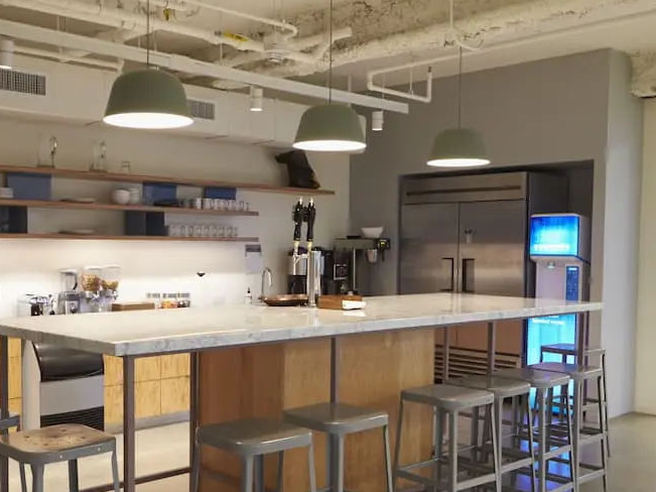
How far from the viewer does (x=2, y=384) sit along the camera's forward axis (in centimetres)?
335

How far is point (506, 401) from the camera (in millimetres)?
7230

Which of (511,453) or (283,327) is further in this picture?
(511,453)

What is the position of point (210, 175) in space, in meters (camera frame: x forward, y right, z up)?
(7.26, -1.10, 0.65)

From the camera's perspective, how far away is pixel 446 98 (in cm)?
767

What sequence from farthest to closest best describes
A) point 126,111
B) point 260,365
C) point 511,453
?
point 511,453 > point 260,365 > point 126,111

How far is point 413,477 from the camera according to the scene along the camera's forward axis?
3889 mm

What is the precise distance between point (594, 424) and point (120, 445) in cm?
379

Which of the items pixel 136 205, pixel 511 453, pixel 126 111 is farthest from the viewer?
pixel 136 205

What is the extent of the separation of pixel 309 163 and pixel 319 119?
13.3 ft

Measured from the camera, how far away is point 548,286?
275 inches

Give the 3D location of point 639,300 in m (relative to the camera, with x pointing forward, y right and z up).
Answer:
(7.20, 2.71, -0.49)

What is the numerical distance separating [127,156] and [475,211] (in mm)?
3208

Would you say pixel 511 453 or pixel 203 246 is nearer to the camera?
pixel 511 453

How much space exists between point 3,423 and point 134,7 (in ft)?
9.82

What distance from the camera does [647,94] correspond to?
6.96 m

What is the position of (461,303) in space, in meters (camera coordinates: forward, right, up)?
(4.84, 0.79, -0.35)

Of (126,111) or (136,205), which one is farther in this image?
(136,205)

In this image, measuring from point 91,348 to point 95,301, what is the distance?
141 inches

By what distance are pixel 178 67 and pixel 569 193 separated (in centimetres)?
423

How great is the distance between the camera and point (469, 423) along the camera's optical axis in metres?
6.55

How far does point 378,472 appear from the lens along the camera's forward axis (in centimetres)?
427

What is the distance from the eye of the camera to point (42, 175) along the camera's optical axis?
233 inches
